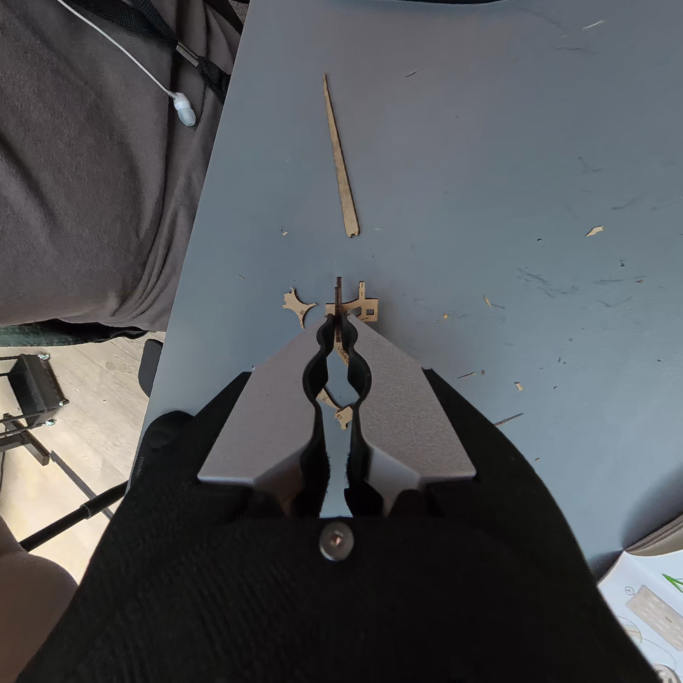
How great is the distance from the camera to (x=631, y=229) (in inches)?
5.16

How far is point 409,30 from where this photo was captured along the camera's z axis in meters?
0.16

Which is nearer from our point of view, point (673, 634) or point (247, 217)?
point (673, 634)

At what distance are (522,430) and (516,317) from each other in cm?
6.1

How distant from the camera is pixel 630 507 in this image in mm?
138

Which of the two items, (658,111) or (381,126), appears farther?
(381,126)

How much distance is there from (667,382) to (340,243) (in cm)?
18.0

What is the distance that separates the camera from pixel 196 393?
0.25 metres

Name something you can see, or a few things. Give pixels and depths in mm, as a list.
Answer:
- long tapered wooden stick [342, 162]: 180 mm

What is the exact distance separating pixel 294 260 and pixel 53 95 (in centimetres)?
16.3

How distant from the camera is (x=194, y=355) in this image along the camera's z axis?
0.25 m

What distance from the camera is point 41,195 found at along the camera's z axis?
0.18 m

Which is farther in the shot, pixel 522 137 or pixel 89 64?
pixel 89 64

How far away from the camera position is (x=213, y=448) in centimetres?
7.1

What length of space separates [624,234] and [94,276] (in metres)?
0.34

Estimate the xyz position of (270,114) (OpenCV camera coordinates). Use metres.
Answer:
(-0.050, -0.161, 0.203)

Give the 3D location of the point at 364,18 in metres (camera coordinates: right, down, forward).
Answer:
(0.014, -0.194, 0.172)

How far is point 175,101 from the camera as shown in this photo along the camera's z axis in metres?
0.21
